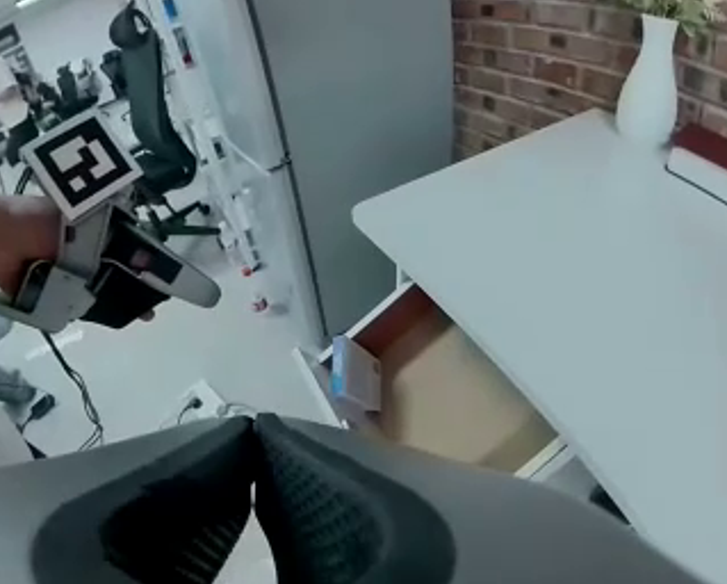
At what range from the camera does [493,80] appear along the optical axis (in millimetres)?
856

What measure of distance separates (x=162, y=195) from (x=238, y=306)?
0.662 m

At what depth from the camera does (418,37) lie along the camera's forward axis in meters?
0.740

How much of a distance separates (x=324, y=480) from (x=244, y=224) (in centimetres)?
146.3

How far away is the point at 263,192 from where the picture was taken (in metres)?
0.867

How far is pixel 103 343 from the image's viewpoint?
1313 mm

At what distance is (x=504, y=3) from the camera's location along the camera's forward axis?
0.689 meters

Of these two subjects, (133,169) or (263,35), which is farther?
(263,35)

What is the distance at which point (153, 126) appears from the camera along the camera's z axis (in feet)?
4.290

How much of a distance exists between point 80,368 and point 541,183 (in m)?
1.755

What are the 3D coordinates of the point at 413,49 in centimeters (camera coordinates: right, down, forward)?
(15.6, -58.1, 75.3)

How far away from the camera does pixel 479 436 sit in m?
0.512

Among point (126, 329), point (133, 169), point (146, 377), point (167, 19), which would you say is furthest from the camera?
point (126, 329)

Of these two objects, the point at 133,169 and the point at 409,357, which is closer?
the point at 133,169

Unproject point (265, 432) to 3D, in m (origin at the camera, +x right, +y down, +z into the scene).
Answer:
(-0.027, 0.042, 0.098)

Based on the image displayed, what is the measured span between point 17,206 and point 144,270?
111 mm

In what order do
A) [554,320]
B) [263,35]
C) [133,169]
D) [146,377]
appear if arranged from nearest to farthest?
[133,169], [554,320], [263,35], [146,377]

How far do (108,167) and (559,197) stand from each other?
53.0 centimetres

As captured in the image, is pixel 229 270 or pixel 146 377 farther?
pixel 229 270

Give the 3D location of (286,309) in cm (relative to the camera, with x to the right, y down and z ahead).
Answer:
(-31.1, 7.4, 140.2)

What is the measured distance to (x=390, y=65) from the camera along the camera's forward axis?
29.32 inches

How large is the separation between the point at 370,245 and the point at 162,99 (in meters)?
1.151

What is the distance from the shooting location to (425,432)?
1.785 feet
